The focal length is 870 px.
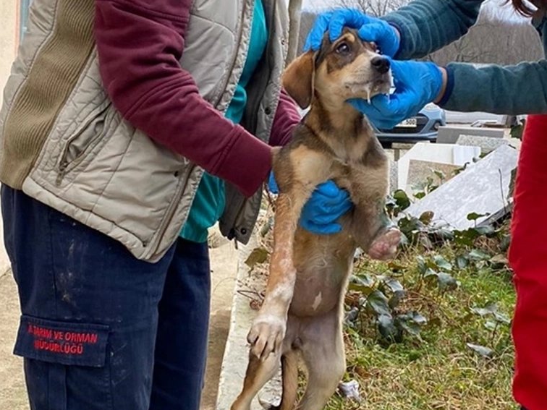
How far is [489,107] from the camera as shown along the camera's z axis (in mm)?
2477

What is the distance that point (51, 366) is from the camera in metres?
2.07

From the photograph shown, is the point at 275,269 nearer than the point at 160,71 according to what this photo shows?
No

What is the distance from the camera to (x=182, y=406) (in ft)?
8.71

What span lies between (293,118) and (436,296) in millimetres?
2430

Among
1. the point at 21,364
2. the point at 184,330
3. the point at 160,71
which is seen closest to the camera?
the point at 160,71

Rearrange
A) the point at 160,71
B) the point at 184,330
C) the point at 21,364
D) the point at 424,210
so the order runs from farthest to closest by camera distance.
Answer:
the point at 424,210 > the point at 21,364 > the point at 184,330 > the point at 160,71

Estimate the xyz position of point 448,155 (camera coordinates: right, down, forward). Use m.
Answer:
(2.07, -0.59, 10.19)

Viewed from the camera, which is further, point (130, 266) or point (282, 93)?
point (282, 93)

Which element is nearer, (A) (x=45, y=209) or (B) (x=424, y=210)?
(A) (x=45, y=209)

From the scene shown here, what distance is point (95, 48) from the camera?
205 cm

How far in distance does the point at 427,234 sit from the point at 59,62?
4347 millimetres

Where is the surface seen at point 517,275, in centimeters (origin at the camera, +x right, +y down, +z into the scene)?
(85, 25, 299)

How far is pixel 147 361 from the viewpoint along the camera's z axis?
221 centimetres

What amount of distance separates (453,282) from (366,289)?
2.36 ft

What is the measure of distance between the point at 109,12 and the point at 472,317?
3.18m

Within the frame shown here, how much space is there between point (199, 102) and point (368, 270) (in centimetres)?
352

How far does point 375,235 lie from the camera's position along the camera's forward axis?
2732 mm

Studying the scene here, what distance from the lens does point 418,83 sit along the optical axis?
2454mm

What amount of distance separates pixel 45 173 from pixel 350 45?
0.99m

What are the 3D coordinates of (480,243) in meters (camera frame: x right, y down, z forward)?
(1.48, 0.27, 6.14)

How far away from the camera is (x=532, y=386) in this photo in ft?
9.65

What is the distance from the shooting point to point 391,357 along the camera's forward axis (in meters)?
4.14
